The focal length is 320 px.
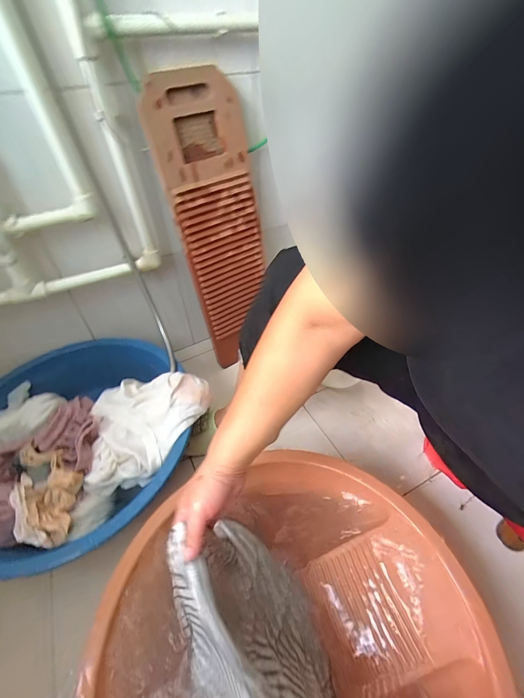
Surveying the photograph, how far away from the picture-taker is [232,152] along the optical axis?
0.672m

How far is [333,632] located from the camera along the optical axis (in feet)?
1.434

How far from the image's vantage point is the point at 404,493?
25.85 inches

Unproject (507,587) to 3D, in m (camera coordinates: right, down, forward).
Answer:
(0.431, 0.420, 0.555)

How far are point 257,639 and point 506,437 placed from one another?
38.9 cm

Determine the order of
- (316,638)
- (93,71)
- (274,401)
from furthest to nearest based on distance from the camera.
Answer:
(93,71) > (316,638) > (274,401)

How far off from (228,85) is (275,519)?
2.645ft

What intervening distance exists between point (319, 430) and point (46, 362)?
678 mm

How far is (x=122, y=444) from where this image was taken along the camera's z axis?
0.596 m

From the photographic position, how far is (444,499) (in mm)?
640

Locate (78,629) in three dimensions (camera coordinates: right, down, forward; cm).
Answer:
(-41.6, 63.4, 71.5)

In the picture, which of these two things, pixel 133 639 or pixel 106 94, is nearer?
pixel 133 639

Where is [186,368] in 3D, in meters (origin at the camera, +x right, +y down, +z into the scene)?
(-0.229, 0.060, 0.955)

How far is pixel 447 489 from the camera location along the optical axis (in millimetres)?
629

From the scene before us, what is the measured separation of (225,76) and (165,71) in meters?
0.119

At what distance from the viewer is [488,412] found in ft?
0.741

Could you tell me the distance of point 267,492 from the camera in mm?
565

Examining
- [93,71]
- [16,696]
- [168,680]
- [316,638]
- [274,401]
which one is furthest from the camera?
[16,696]

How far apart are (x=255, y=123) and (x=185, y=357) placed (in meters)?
0.627

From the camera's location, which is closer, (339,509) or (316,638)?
(316,638)

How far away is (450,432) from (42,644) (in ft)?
3.138

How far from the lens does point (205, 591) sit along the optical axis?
337mm
